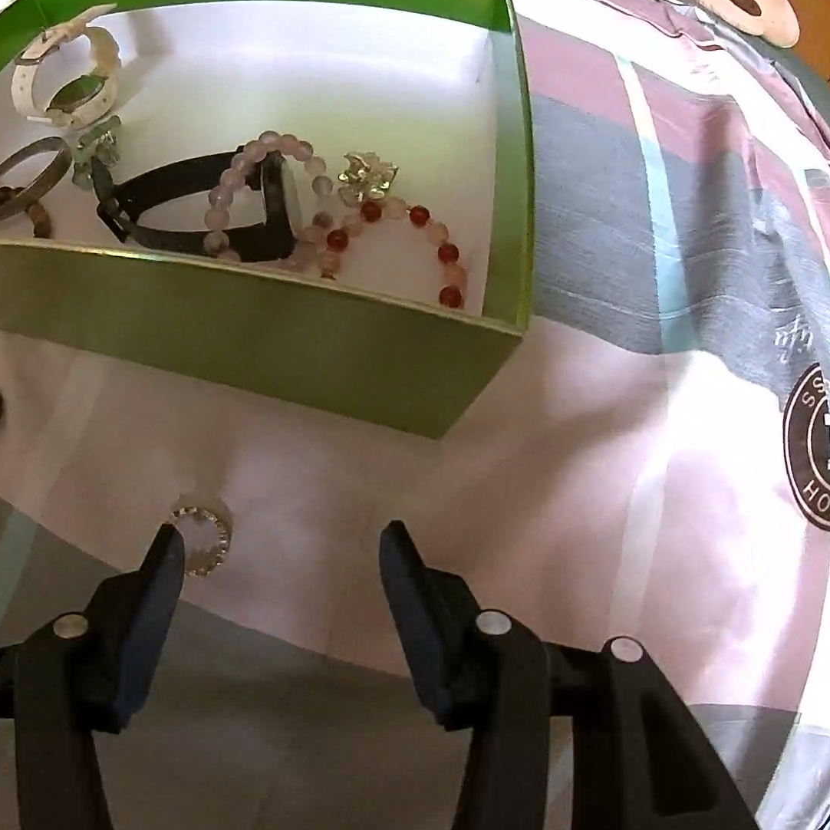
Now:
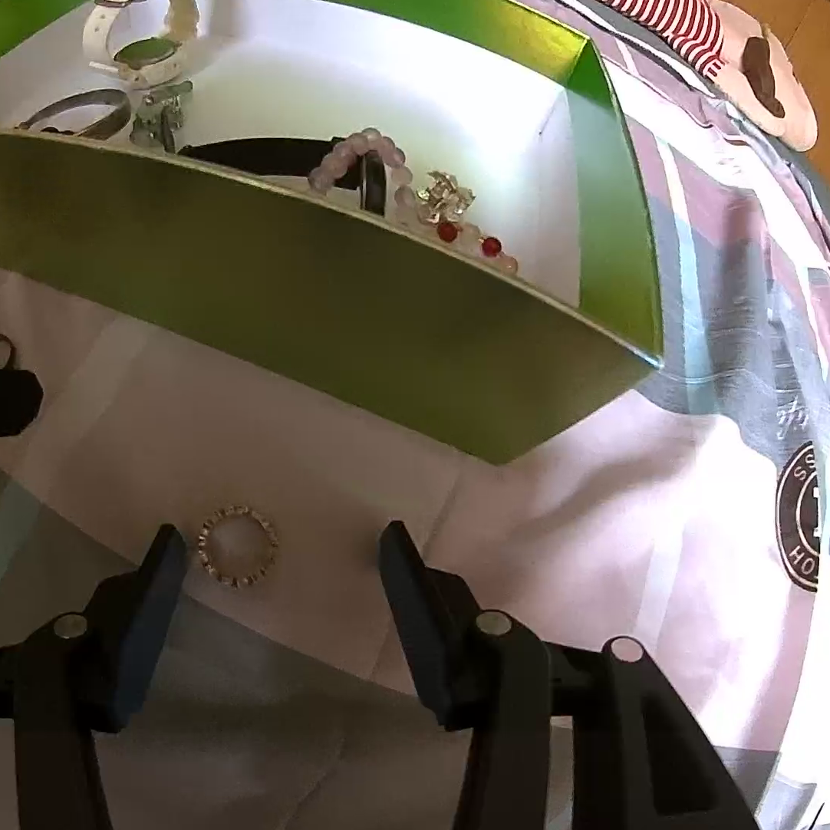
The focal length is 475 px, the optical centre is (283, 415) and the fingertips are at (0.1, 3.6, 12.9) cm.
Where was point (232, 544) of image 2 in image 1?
[191, 540]
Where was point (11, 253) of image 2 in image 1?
out of view
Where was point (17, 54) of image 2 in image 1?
out of view
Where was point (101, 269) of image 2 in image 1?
[59, 321]
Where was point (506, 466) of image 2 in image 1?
[443, 439]
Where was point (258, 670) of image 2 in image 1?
[232, 652]
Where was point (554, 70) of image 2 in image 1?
[480, 17]
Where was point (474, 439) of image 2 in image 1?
[406, 419]
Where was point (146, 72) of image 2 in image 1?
[80, 113]
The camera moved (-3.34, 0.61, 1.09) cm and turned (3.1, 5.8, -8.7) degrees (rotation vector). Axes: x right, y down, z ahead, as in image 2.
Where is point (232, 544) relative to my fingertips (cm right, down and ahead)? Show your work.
Match in image 1: (191, 540)
Lens distortion: small
Without the rotation = (191, 540) rotated by (-3.1, -5.8, 8.7) degrees = (117, 552)
Shift in x = 117 - 232 = -115 px
Pixels from centre = 117 - 283 = -166 px
Depth = (focal length × move right - pixels from centre × move ahead) / shift = (475 × (-3.34) - (-166) × 1.09) / (-115) = (-1586.5 - (-180.94)) / (-115) = -1405.56 / (-115) = 12.2 cm
Right of the camera = (x - centre x) × depth / focal length = (232 - 283) × 12.2 / 475 = -1.3 cm
Down from the camera = (y - centre y) × depth / focal length = (544 - 415) × 12.2 / 475 = 3.3 cm
From the fingertips = (right, down, depth) - fingertips = (-1.3, 3.3, 12.2) - (0.1, 3.6, 12.9) = (-1.4, -0.3, -0.7) cm
Between the fingers? yes
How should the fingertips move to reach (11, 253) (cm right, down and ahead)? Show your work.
Match in image 1: out of view, so can't triangulate
Depth by eye ≈ 13.7 cm
Right of the camera ≈ -9.4 cm
Down from the camera ≈ -5.6 cm
From the fingertips = (right, down, depth) - fingertips = (-9.4, -5.6, 13.7) - (0.1, 3.6, 12.9) = (-9.5, -9.2, 0.8) cm
Between the fingers? no
